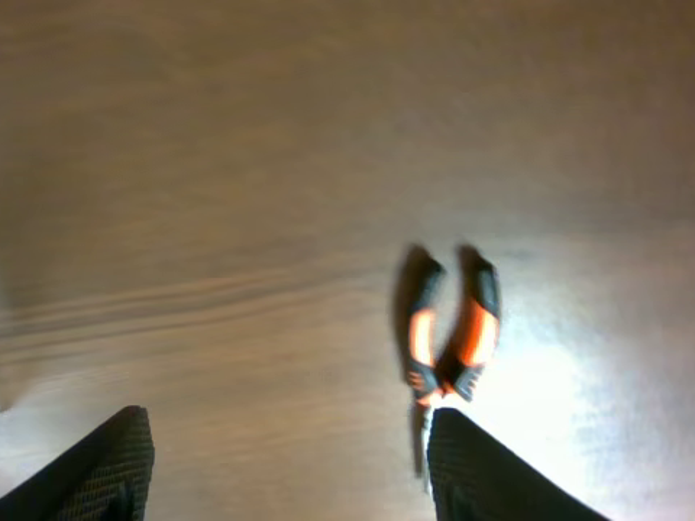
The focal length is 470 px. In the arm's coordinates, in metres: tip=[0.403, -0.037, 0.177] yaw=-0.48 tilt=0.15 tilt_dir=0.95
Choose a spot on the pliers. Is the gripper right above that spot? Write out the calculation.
Pliers: pixel (443, 375)
Going straight down, the gripper lands at: (282, 229)
Gap right in the picture ~ 0.103 m
Gap up in the picture ~ -0.094 m
Picture right, in the arm's axes = (cos(yaw), sin(yaw)) = (cos(-0.48), sin(-0.48)) = (0.887, -0.462)
Picture up, in the arm's axes = (-sin(yaw), cos(yaw)) = (0.462, 0.887)
Move = gap right * picture right + gap up * picture up = 0.103 * (0.887, -0.462) + (-0.094) * (0.462, 0.887) = (0.048, -0.131) m
Goal = tip + move = (0.403, -0.037) + (0.048, -0.131) = (0.451, -0.168) m
Length of the move = sqrt(0.048**2 + (-0.131)**2) = 0.140 m
Lined up (within 0.02 m)? 0.140 >= 0.02, so no
